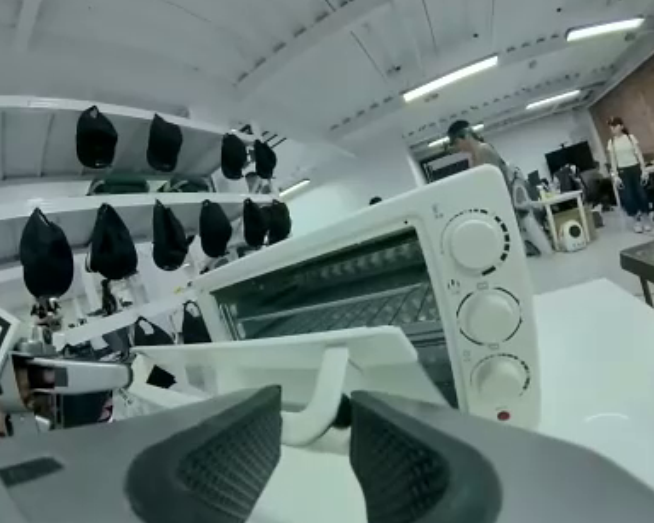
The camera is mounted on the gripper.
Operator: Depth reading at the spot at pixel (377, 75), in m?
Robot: 2.76 m.
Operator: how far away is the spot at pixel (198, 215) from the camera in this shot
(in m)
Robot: 1.21 m.
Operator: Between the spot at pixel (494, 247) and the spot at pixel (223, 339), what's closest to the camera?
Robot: The spot at pixel (494, 247).
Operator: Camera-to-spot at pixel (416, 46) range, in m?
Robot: 2.22 m.
